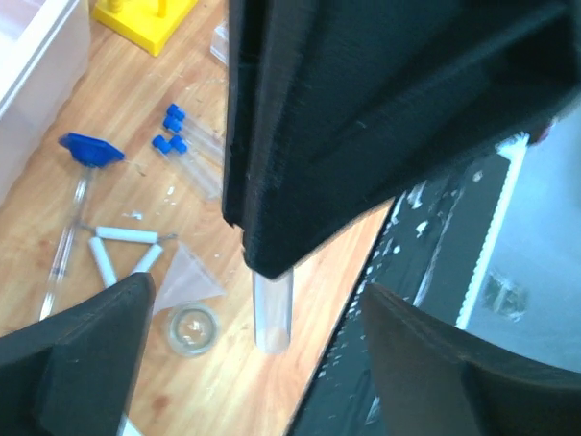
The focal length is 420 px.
the funnel at 190,283 side-to-side offset: Left 6cm
end effector to the funnel at 190,283 axial: 12cm
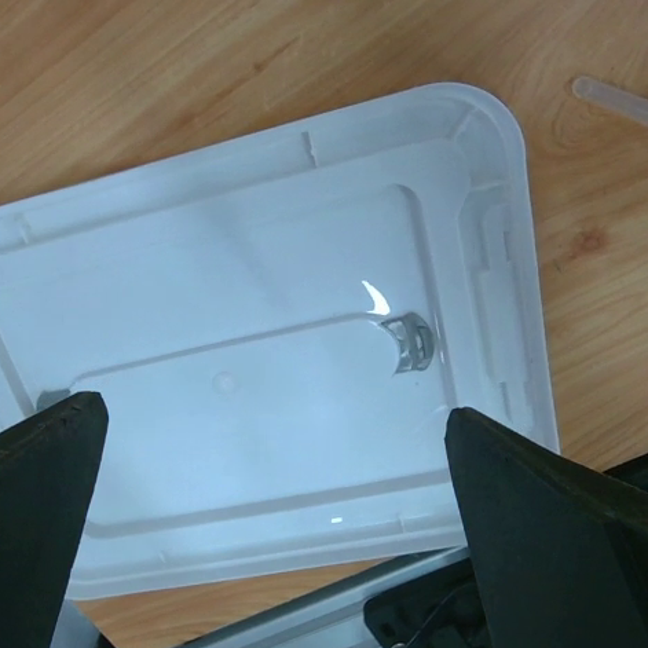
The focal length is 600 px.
end effector to the lid at 275,285 axial: 11cm
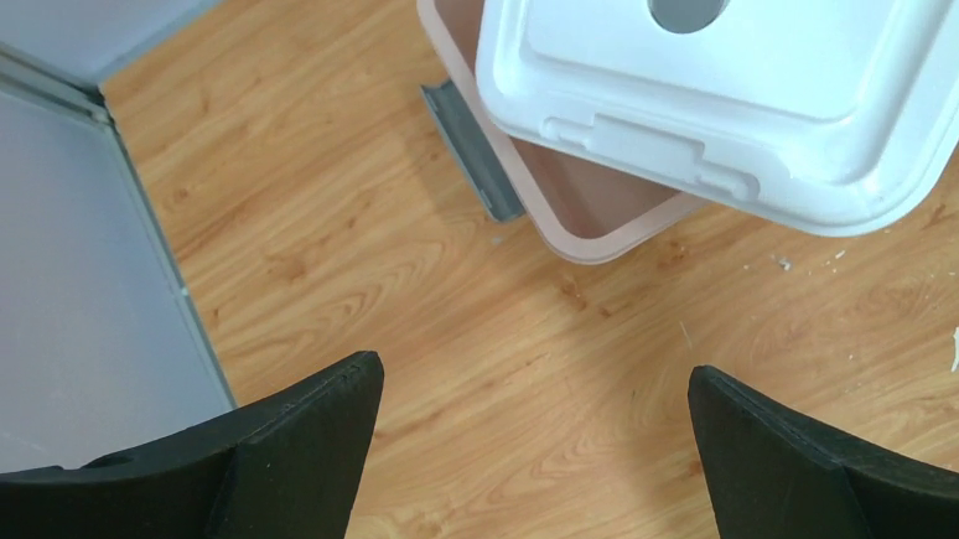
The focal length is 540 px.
end effector to the white lid at 789,112 axial: 12cm
